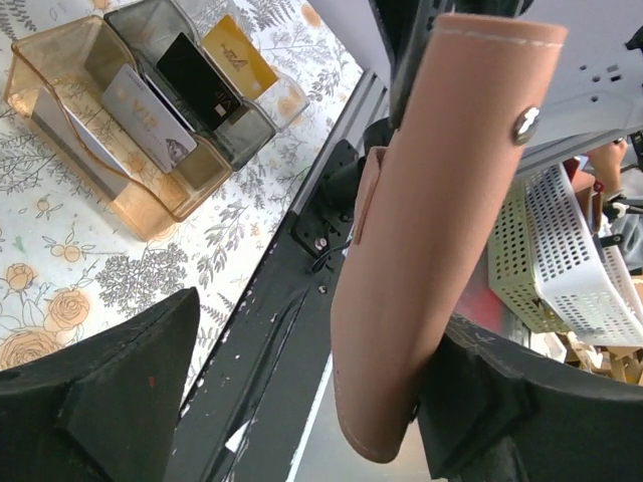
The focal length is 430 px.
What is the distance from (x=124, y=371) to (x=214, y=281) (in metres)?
0.323

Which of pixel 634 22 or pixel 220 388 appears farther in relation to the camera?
pixel 634 22

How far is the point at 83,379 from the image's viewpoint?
0.234ft

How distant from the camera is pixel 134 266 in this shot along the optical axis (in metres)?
0.355

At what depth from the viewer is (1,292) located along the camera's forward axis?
28.4 cm

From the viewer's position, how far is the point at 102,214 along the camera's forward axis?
1.147 feet

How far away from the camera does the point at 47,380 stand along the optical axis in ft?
0.222

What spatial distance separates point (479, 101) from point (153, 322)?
87mm

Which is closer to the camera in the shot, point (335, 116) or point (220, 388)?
point (220, 388)

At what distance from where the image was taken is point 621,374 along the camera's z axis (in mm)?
2999

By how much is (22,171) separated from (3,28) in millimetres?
126

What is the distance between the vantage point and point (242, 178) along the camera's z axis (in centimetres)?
47.0

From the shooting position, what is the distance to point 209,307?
1.283 ft

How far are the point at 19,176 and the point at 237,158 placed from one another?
17.4cm

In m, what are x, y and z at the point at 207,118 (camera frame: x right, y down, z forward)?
(-0.119, -0.127, 0.446)

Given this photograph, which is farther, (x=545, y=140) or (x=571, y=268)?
(x=571, y=268)

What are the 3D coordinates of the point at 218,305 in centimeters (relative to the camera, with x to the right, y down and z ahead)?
(-9.6, 6.0, 39.8)
